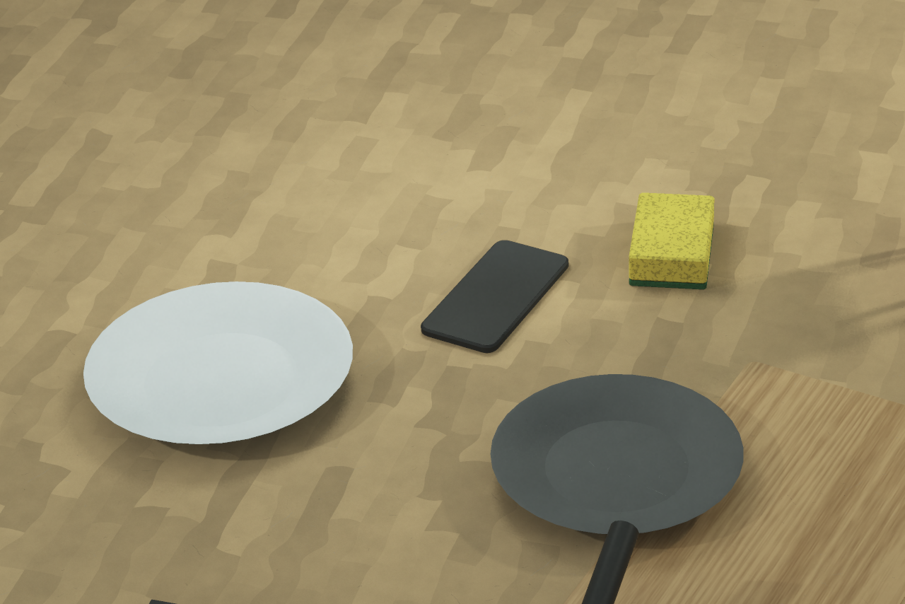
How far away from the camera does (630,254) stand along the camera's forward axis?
2029 millimetres

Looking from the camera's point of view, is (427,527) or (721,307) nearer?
(427,527)

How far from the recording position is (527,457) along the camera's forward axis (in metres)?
1.838

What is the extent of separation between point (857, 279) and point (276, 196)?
0.556 meters

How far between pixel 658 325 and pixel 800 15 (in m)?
0.580

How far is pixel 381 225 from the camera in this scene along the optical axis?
2.143m

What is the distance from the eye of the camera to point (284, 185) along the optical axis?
220.7 centimetres

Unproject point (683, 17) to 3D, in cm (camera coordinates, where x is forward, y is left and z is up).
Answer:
(244.3, -24.6, 30.3)

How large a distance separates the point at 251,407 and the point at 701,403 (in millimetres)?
374

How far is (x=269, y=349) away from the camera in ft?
6.510

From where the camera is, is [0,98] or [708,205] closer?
[708,205]

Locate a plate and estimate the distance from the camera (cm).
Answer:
(616, 453), 184.6 cm

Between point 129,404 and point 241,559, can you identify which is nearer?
point 241,559

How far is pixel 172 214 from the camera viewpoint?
217.4cm

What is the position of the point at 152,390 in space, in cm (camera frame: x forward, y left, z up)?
(194.4, 25.5, -7.5)

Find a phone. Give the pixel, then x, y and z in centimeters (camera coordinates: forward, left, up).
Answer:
(495, 296), at (202.6, -3.8, 0.5)

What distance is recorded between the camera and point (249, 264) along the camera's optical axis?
6.890 ft

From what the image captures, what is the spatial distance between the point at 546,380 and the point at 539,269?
153mm

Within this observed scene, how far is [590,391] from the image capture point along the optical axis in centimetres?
189.7
